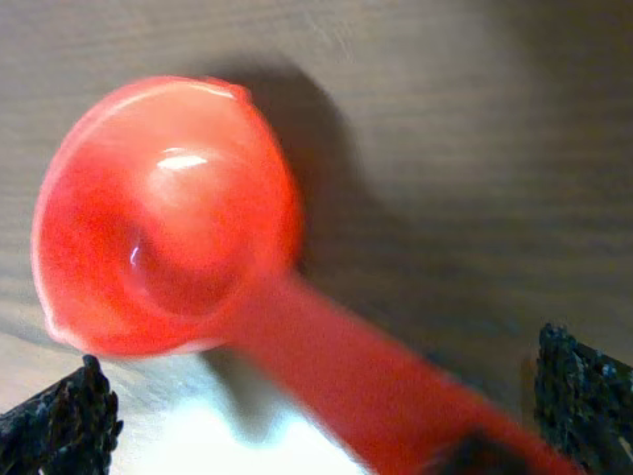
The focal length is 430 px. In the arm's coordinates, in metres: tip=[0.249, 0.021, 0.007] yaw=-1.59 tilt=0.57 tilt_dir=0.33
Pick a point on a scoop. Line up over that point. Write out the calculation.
Scoop: pixel (162, 217)
Where the gripper would land: (327, 370)
Offset right in the picture ~ -0.048 m
Offset up in the picture ~ 0.042 m
Picture right, in the arm's axes = (cos(yaw), sin(yaw)) = (cos(-1.59), sin(-1.59)) = (-0.019, -1.000)
Picture up, in the arm's axes = (-sin(yaw), cos(yaw)) = (1.000, -0.019)
Move = offset right * picture right + offset up * picture up = -0.048 * (-0.019, -1.000) + 0.042 * (1.000, -0.019) = (0.043, 0.047) m
Goal = tip + move = (0.249, 0.021) + (0.043, 0.047) = (0.292, 0.068) m
Length of the move = sqrt(0.043**2 + 0.047**2) = 0.064 m
Lined up before the move (within 0.02 m)? 0.064 >= 0.02, so no
